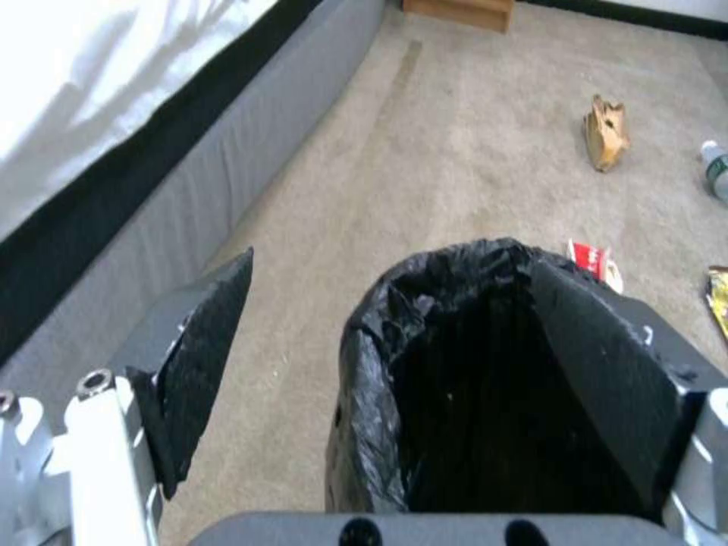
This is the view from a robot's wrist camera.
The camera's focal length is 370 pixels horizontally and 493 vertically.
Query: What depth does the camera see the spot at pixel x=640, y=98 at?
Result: About 111.9 cm.
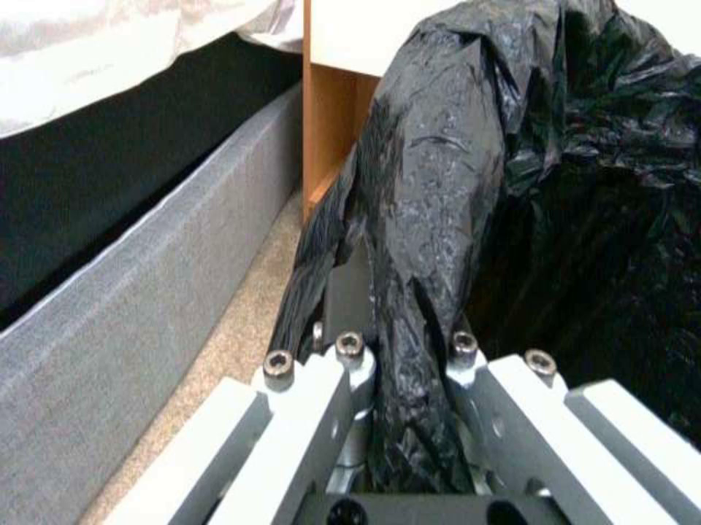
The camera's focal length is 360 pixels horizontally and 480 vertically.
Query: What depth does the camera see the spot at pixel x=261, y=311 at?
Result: About 61.5 cm.
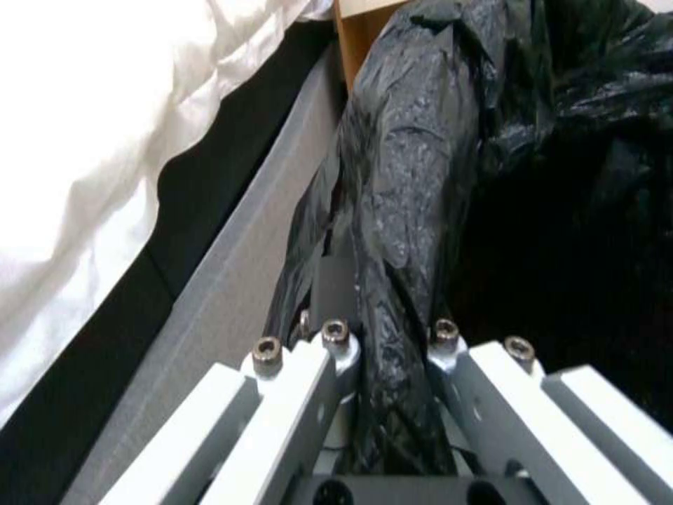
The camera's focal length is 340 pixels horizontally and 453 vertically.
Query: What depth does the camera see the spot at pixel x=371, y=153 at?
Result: About 12.6 cm.
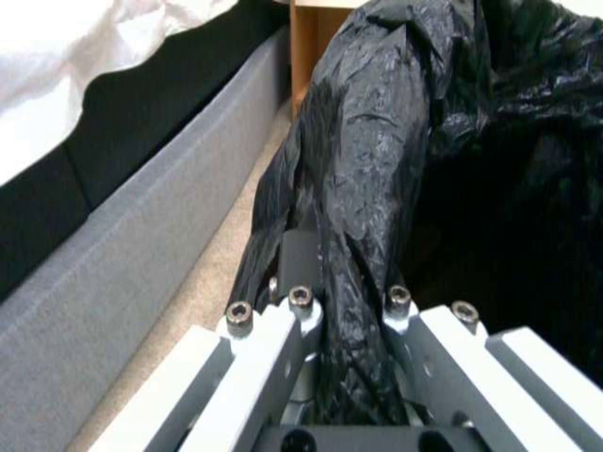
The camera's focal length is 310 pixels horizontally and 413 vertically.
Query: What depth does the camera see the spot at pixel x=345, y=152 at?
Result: About 11.4 cm.
